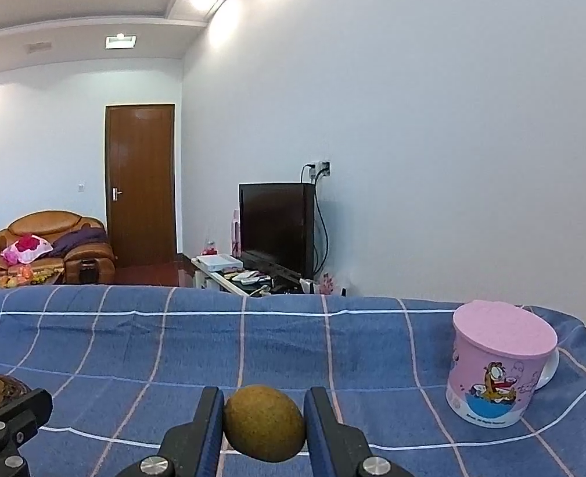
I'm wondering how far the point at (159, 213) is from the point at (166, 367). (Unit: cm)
Roughly 420.9 centimetres.

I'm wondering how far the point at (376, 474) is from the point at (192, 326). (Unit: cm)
Roughly 32.4 centimetres.

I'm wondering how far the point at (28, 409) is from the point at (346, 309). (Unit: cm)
Roughly 31.6 centimetres.

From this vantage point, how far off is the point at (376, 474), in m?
Close to 0.066 metres.

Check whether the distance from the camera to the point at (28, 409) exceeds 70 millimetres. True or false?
True

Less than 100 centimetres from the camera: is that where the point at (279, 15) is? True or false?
False

